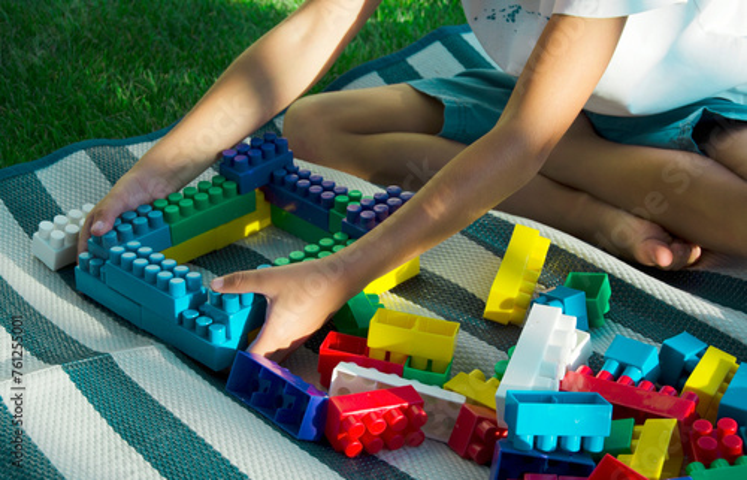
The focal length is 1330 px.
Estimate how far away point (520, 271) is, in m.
0.95
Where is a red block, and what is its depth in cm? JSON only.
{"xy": [375, 420], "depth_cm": 79.8}
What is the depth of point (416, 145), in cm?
115.0
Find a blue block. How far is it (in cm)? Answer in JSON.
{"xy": [558, 420], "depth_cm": 76.2}
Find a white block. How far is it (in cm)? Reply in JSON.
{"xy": [429, 394], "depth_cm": 82.2}
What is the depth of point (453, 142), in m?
1.15
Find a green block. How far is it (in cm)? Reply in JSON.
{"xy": [203, 208], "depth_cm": 100.0}
